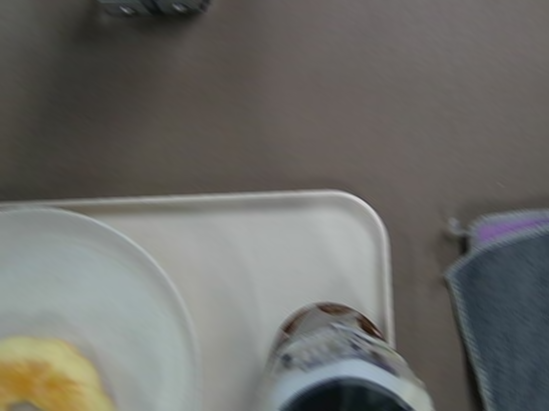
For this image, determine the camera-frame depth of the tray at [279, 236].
Somewhere near 36.6 centimeters.
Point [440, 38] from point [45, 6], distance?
25.7 centimeters or so.
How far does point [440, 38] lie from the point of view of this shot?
36.7 centimeters or so.
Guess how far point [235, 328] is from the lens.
I'd say 36.5 centimeters.
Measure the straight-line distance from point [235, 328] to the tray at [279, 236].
roughly 6.3 centimeters
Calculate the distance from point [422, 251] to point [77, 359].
Roughly 21.3 centimeters.
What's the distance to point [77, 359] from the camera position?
Its depth is about 34.7 centimeters.
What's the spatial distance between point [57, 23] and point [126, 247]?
About 15.7 centimeters.
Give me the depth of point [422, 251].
Approximately 36.0 centimeters.
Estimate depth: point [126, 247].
Around 35.5 centimeters.
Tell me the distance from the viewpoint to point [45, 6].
About 39.0 centimeters from the camera.
